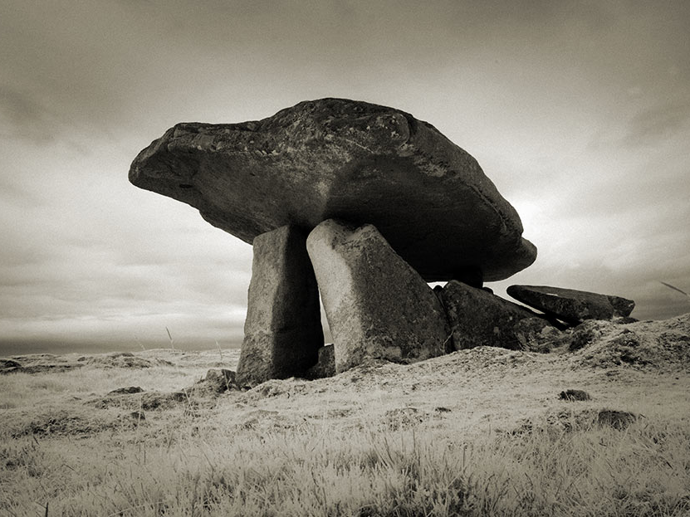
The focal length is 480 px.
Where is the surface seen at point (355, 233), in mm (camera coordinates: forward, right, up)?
(7208, 162, 378)

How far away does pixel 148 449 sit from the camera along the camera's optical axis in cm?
336

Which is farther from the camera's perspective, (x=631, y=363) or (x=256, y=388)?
(x=256, y=388)

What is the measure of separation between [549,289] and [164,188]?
7.08 metres

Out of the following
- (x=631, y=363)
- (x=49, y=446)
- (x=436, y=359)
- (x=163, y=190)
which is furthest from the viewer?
(x=163, y=190)

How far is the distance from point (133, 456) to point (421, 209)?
5.54 metres

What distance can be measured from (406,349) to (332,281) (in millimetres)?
1475

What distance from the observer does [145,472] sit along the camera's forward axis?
241 centimetres

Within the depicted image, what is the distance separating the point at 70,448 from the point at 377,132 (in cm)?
453

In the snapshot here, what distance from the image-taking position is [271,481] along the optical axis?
6.91 feet

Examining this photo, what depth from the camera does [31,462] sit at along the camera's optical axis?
11.0ft

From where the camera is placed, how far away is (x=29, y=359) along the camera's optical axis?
53.9ft

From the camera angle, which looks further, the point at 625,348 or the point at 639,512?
the point at 625,348

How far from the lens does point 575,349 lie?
228 inches

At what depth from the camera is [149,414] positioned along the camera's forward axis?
5.13m

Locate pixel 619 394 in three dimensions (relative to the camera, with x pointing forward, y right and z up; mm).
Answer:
(3850, 2192, -1088)

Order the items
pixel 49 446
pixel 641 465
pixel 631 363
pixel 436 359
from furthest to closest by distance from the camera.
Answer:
pixel 436 359 > pixel 631 363 > pixel 49 446 > pixel 641 465

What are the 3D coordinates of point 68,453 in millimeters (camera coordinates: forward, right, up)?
(3506, -2033, -1433)

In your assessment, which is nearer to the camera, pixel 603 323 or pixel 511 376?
pixel 511 376

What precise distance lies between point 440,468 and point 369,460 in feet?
1.43

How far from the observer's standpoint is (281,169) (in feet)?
22.1

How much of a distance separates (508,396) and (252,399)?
284cm

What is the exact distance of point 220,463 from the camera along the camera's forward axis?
2.42 m
